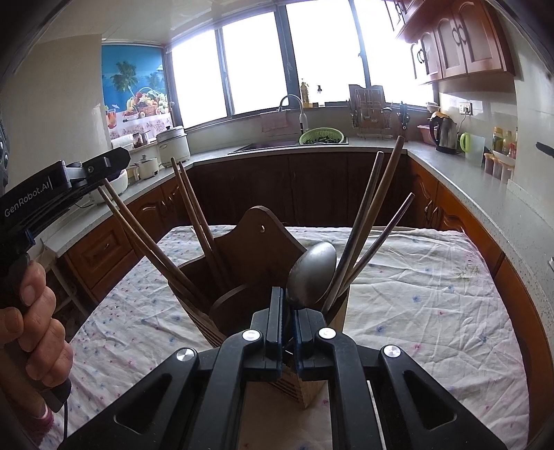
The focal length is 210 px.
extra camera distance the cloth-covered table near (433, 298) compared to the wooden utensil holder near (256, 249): 8 cm
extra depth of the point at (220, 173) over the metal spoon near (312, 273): 130 cm
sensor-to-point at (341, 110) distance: 143 cm
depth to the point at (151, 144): 155 cm
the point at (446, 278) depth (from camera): 28 cm
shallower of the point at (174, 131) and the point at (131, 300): the point at (131, 300)
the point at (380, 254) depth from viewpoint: 37 cm
